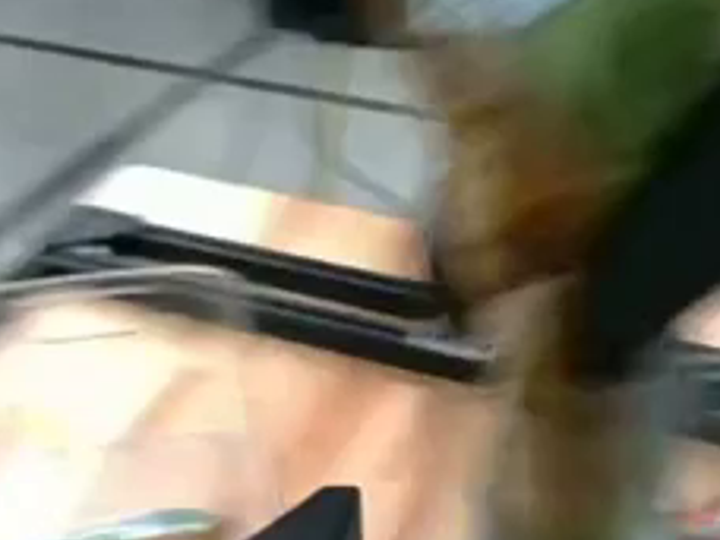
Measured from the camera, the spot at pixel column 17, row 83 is 3.17 meters away.
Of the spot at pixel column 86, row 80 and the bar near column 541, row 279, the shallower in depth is the bar near column 541, row 279.
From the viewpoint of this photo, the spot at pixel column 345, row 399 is 0.65 meters away.
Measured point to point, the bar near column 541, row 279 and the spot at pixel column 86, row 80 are 3.26 meters apart.
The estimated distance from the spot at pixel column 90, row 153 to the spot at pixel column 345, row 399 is 2.29 meters.
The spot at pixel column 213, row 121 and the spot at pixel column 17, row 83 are 0.64 meters apart.
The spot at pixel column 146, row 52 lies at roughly 3.39 meters from the camera.
